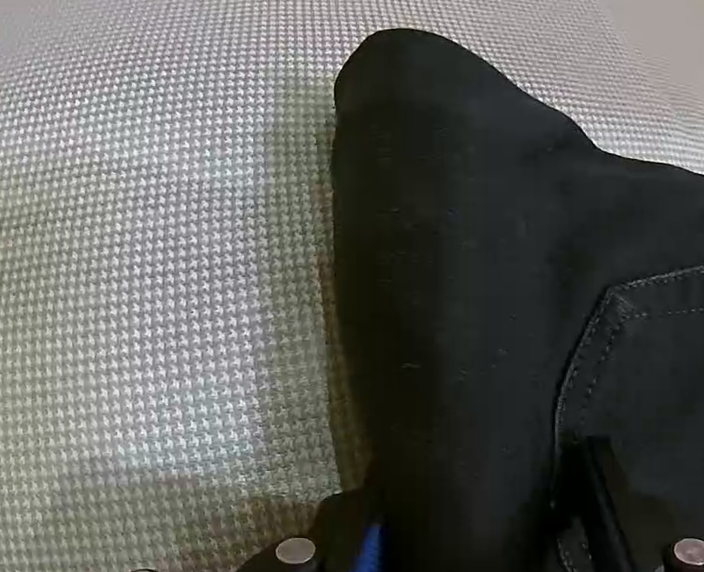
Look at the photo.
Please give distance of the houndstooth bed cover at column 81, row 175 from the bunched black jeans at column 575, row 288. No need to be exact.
That's roughly 5 in.
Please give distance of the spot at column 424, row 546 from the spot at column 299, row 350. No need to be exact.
That's roughly 2 in.
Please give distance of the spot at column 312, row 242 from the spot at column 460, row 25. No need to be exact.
That's roughly 4 in.
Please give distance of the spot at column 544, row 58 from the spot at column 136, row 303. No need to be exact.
That's roughly 7 in.
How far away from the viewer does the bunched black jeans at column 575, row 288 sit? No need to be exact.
Maybe 5 in.
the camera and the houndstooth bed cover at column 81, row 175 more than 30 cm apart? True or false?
false
